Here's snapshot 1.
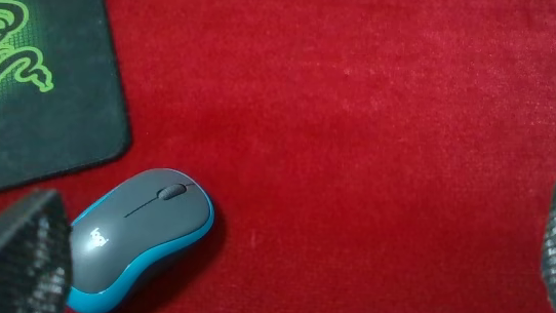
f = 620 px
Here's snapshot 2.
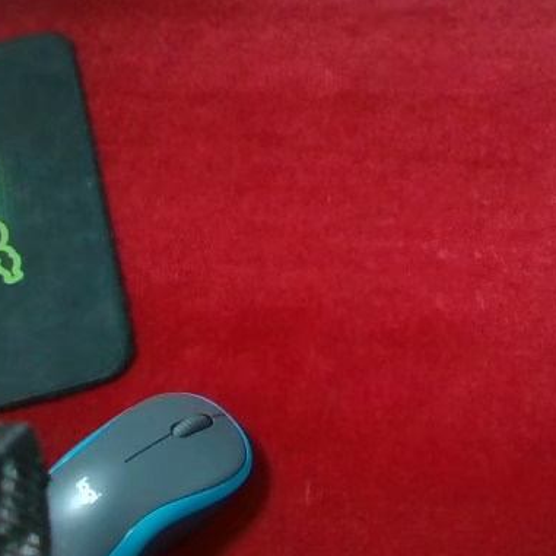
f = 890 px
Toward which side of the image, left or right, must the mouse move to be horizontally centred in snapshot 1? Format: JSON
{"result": "right"}
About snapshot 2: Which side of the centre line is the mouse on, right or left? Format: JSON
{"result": "left"}
